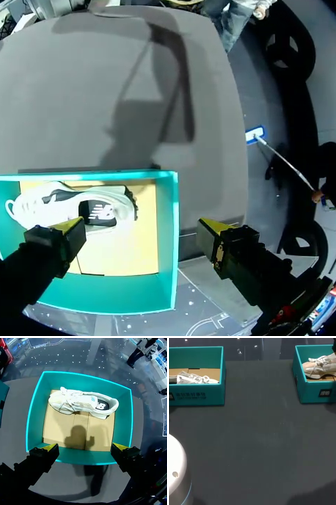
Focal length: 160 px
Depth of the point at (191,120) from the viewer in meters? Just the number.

0.379

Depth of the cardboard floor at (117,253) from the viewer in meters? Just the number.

0.328

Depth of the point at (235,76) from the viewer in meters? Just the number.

1.363

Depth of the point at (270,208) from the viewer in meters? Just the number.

1.519

